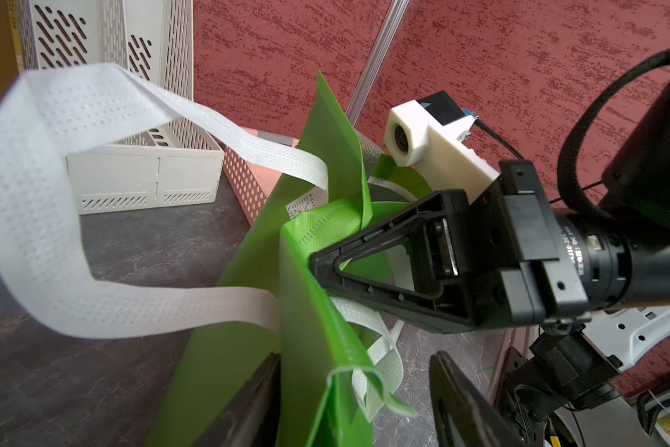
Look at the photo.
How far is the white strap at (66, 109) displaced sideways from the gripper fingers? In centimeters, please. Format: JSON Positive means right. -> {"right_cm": -10.2}
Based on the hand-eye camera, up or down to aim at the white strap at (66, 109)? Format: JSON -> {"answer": "up"}
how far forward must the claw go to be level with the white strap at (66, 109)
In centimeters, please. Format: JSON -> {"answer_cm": 3.3}
